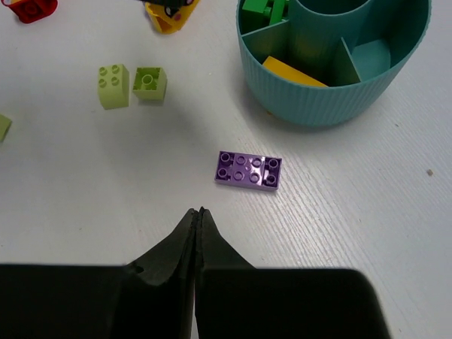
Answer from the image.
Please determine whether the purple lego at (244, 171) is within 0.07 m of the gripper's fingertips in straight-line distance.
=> no
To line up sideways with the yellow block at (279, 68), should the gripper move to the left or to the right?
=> right
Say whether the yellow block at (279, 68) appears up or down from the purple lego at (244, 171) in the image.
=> up
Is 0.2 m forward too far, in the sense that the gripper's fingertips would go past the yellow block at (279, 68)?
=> yes
